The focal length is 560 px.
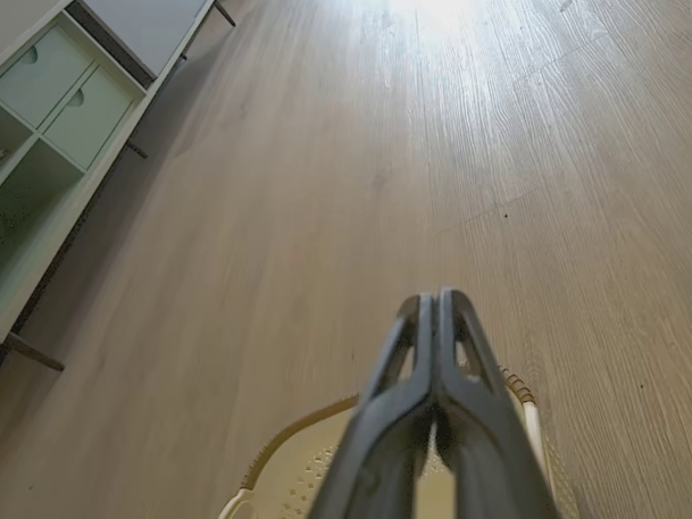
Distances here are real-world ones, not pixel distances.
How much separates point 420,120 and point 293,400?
23.28 inches

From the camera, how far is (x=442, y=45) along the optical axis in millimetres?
1262

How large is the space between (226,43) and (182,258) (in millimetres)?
1544

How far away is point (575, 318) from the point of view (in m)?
0.618

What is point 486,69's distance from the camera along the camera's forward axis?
1078 millimetres

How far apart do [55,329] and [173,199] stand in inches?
17.63

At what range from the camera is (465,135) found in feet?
3.218

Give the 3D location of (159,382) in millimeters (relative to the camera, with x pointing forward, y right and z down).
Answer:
(1110, -335, 222)

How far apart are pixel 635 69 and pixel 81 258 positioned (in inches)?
65.32

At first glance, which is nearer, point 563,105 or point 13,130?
point 563,105

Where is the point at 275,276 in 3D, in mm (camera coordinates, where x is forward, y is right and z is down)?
(1081, -127, 30)

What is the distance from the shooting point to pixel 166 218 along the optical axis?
1.620 m

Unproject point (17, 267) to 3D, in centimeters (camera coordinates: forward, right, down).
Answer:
(146.3, -77.2, 1.4)

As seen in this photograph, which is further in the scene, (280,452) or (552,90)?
(552,90)

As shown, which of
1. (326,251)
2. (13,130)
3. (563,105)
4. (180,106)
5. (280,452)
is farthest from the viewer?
(180,106)

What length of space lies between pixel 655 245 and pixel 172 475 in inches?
30.03

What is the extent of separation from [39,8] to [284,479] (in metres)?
2.216

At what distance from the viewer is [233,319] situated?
3.549 ft

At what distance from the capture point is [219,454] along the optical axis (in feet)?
2.868

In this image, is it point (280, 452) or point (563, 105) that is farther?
point (563, 105)

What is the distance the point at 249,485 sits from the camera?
544 millimetres

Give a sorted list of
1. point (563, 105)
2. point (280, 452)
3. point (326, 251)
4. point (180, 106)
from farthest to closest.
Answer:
point (180, 106)
point (326, 251)
point (563, 105)
point (280, 452)

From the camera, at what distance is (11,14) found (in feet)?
6.703
